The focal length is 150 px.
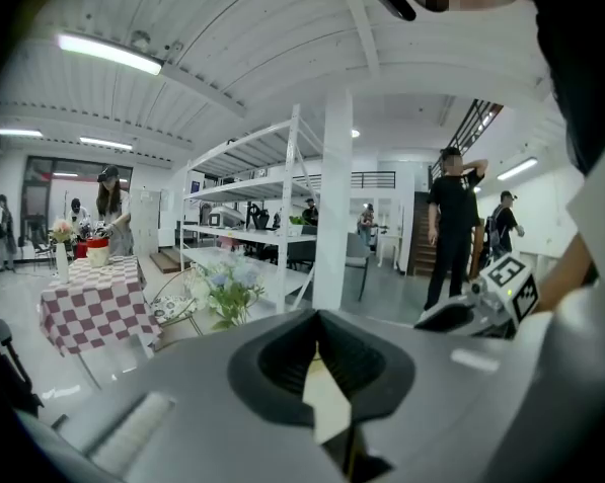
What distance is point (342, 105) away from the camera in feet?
3.758

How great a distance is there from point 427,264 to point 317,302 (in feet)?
9.531

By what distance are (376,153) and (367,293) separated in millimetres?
6925

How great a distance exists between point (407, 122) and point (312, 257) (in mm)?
6771

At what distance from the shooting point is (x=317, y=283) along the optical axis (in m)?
1.365

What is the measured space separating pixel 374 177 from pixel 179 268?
7.688 m

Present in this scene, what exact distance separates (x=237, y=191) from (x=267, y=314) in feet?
4.344

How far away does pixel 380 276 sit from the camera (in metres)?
2.553

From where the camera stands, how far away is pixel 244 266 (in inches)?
13.86

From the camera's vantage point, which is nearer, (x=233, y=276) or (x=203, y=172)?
(x=233, y=276)

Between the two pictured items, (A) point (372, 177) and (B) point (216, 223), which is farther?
(A) point (372, 177)

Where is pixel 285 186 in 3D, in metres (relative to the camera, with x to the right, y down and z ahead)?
(-0.113, -0.353, 0.948)

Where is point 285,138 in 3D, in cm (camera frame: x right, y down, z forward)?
(-15.5, -87.7, 114.3)

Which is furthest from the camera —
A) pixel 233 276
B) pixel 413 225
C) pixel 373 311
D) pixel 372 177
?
pixel 372 177

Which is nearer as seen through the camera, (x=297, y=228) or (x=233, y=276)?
(x=233, y=276)

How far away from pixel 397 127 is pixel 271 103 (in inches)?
227.49

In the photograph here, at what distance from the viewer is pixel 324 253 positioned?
132.1 centimetres

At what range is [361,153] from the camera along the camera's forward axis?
628.5 cm

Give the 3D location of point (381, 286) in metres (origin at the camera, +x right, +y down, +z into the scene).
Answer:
(1.203, 0.696, 2.137)

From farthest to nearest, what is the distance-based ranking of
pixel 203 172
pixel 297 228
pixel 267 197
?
pixel 203 172
pixel 267 197
pixel 297 228

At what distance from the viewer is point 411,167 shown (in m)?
5.570

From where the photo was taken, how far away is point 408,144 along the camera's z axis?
4697mm

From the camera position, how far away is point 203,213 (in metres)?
4.575
